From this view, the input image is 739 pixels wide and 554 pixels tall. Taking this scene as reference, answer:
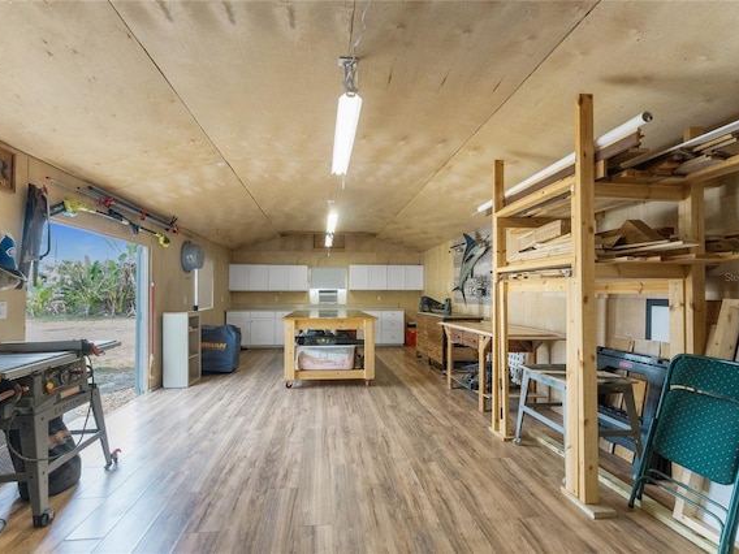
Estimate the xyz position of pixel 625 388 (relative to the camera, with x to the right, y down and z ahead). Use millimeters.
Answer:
(1735, 760, 2320)

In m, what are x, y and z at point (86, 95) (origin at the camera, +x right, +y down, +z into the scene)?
(-1.86, -1.19, 2.07)

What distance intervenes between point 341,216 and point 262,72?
13.3 feet

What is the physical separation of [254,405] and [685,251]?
408 centimetres

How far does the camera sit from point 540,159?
318 cm

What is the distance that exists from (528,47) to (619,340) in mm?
2559

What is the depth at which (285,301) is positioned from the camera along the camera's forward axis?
26.9 feet

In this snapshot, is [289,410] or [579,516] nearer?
[579,516]

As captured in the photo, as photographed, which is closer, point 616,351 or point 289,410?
point 616,351

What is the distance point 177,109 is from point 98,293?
439 centimetres

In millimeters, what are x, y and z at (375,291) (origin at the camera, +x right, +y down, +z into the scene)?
(125, 391, 8476)

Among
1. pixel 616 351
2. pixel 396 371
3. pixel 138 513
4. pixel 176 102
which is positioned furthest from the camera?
pixel 396 371

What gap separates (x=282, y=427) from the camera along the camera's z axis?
3145mm

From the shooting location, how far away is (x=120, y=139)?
2.60 m

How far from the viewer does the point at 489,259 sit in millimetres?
5425

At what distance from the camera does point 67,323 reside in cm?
461

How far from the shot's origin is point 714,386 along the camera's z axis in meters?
1.87

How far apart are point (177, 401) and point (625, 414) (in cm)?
450

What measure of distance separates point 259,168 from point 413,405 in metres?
3.24

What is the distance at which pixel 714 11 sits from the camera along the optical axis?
5.21 ft

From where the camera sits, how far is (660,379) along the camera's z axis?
8.01 ft

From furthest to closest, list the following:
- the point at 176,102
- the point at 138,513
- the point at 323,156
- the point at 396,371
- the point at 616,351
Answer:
the point at 396,371 → the point at 323,156 → the point at 616,351 → the point at 176,102 → the point at 138,513

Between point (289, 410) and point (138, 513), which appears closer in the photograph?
point (138, 513)
